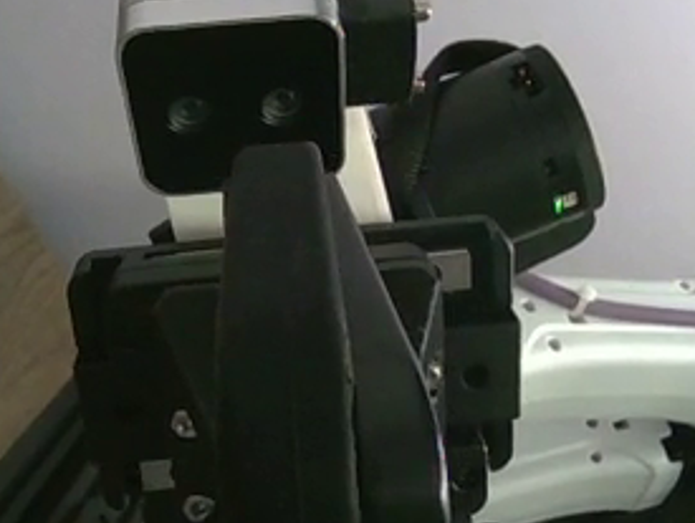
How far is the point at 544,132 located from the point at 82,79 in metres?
0.530

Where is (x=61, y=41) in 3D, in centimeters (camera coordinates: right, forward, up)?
(-21.6, 74.0, 16.6)

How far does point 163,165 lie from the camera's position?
0.660 ft

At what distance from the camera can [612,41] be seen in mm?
717

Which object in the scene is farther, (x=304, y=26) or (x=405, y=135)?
(x=405, y=135)

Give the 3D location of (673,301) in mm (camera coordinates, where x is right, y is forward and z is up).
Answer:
(141, 432, -17)

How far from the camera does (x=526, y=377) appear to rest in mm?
395

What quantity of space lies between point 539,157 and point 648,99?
1.541 ft

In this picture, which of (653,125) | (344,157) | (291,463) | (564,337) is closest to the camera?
(291,463)

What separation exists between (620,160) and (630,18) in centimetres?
10.3

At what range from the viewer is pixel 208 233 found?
23.7 cm

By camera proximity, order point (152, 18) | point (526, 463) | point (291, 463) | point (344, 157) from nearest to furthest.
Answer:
point (291, 463)
point (152, 18)
point (344, 157)
point (526, 463)

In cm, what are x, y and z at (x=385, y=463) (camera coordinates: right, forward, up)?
(0.3, 8.2, -1.7)

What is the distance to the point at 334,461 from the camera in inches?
3.13

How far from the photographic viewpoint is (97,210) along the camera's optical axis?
770 mm

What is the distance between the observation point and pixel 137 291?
0.210 metres

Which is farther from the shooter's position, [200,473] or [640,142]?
[640,142]

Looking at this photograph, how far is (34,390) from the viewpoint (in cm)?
62.2

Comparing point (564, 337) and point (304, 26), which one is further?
point (564, 337)

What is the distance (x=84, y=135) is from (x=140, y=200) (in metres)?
0.066

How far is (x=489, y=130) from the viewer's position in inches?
11.62

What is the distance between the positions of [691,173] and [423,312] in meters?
0.597

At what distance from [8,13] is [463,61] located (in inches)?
20.41
